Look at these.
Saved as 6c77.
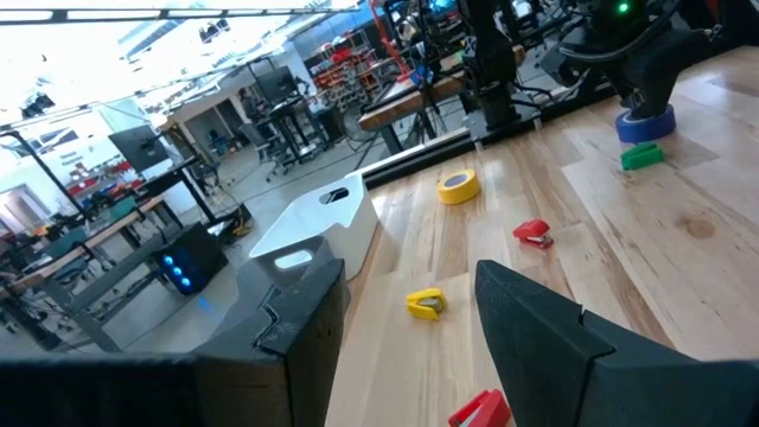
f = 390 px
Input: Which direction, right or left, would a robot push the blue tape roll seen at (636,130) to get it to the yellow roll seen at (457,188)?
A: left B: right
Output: A
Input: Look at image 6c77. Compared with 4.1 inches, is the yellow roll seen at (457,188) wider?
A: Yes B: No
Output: B
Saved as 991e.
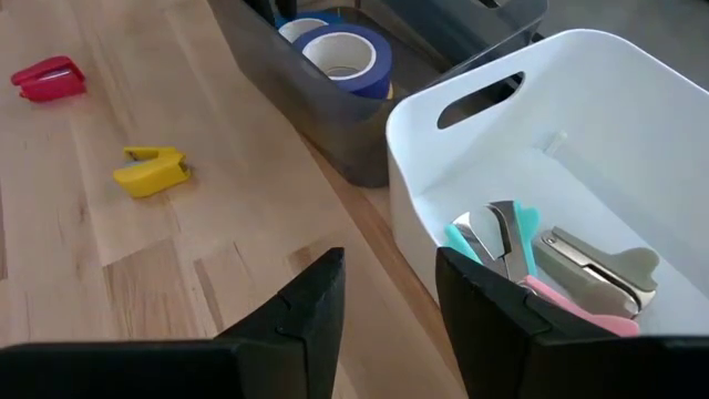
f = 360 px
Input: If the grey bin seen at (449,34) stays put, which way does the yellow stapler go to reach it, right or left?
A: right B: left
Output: A
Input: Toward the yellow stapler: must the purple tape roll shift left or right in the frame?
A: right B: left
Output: B
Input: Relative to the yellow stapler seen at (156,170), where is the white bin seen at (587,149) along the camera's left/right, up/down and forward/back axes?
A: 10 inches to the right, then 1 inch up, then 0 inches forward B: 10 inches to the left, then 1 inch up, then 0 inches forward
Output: A
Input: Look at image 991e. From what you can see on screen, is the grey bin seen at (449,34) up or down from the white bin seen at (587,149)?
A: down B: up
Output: B
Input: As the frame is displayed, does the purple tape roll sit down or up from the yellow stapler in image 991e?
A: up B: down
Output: A
